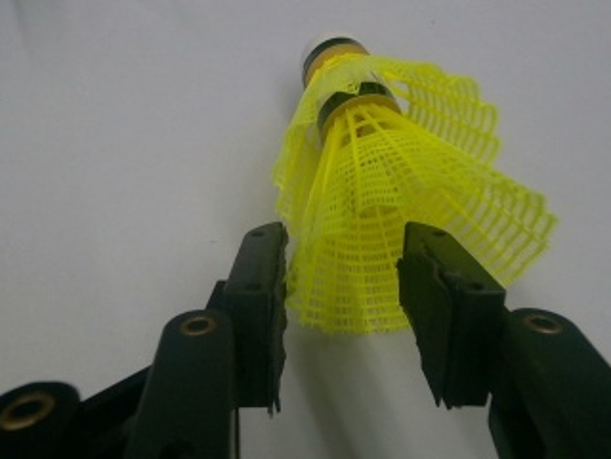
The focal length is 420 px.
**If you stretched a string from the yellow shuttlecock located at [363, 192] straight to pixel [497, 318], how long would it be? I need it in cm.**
Approximately 3.2 centimeters.

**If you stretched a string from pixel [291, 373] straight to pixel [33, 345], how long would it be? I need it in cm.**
Approximately 7.3 centimeters.

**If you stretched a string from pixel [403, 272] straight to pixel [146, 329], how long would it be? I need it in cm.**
Approximately 7.5 centimeters.

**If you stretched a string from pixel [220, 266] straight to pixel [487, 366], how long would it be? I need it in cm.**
Approximately 8.3 centimeters.

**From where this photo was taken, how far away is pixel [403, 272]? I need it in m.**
0.095 meters from the camera.

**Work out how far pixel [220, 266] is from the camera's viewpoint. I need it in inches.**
I'd estimate 5.1 inches.

